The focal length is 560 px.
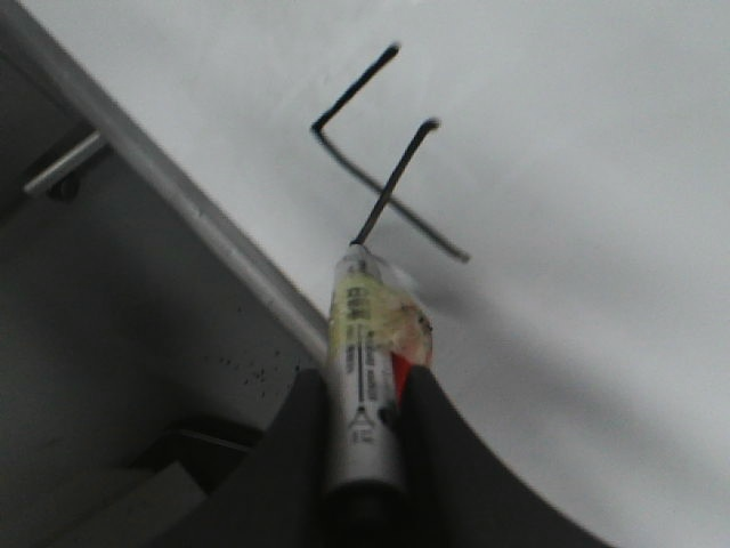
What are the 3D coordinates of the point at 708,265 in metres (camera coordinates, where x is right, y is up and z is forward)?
(0.087, -0.001, 0.144)

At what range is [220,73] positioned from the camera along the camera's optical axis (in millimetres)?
217

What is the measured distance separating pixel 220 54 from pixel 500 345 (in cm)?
14.9

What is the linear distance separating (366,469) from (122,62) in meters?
0.226

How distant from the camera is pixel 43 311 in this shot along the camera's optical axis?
117.8 centimetres

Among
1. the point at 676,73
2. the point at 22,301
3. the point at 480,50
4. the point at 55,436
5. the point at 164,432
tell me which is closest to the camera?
the point at 676,73

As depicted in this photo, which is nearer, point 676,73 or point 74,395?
point 676,73

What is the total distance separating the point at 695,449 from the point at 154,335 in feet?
3.700

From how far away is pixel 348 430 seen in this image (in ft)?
0.318

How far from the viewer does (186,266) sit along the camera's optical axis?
1180mm

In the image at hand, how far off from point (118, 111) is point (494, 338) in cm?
19.7

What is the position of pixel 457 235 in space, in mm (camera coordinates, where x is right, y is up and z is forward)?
(29, 9, 181)

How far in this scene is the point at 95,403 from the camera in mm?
1121

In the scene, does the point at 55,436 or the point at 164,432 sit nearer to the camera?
the point at 164,432

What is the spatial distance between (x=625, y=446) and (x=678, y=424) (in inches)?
0.69

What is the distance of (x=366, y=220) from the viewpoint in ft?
0.652

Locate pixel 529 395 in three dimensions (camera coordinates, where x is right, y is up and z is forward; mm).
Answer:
(52, -43, 183)

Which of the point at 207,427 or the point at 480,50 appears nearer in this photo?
the point at 480,50

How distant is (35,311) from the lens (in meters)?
1.179

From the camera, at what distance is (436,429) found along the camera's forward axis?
89 mm

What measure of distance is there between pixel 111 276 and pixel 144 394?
0.261 metres

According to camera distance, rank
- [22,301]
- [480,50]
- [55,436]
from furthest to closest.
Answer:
[22,301], [55,436], [480,50]

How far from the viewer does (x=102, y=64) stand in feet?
0.838
